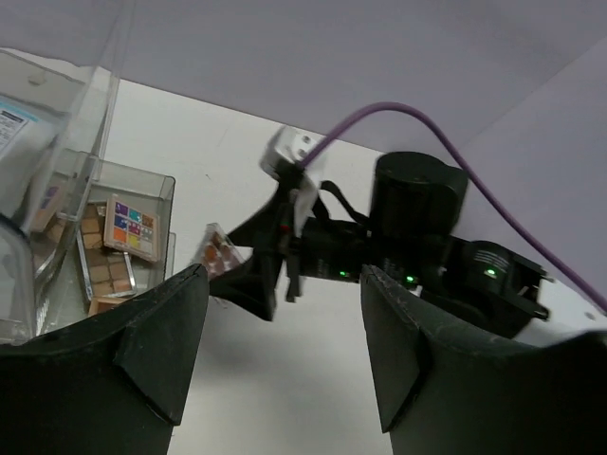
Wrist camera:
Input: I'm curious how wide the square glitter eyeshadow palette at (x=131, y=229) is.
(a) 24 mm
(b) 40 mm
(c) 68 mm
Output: (c)
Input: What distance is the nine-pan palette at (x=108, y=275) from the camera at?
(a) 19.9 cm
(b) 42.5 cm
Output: (b)
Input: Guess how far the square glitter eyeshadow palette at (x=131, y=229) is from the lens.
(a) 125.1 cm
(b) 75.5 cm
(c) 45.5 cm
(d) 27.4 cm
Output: (c)
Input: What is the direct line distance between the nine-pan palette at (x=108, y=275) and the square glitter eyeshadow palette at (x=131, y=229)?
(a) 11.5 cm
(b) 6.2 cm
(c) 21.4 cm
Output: (b)
